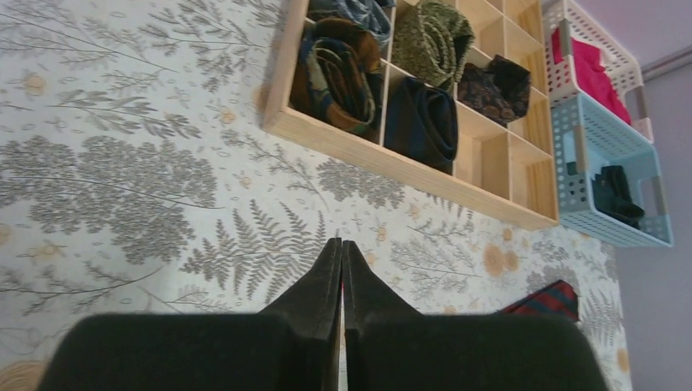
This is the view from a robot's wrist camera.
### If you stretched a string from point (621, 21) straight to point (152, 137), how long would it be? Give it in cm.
They're about 86.6 centimetres apart.

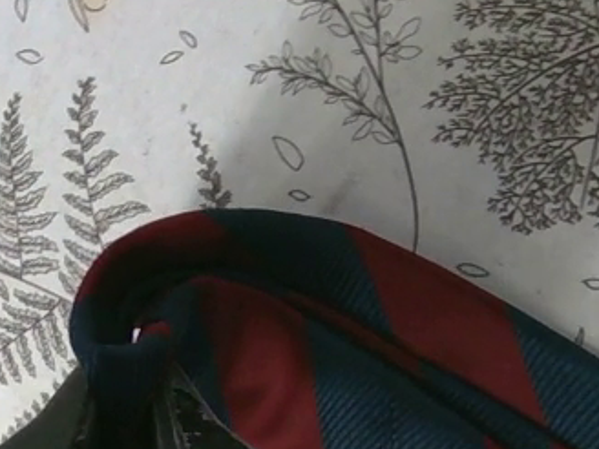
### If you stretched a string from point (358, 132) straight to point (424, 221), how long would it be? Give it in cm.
They're about 2.2 centimetres apart.

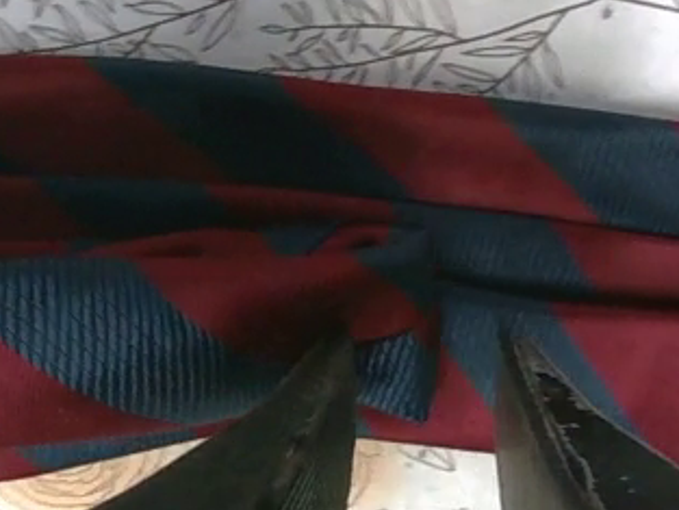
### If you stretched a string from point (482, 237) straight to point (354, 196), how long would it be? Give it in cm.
They're about 2.2 centimetres apart.

